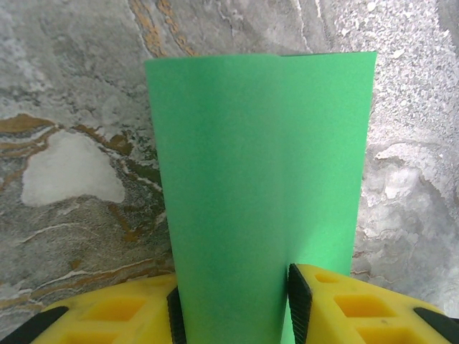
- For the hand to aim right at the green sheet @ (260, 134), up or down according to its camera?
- It has to go up to point at the green sheet @ (260, 134).
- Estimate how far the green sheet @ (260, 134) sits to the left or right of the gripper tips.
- Should be 0.5 centimetres right.
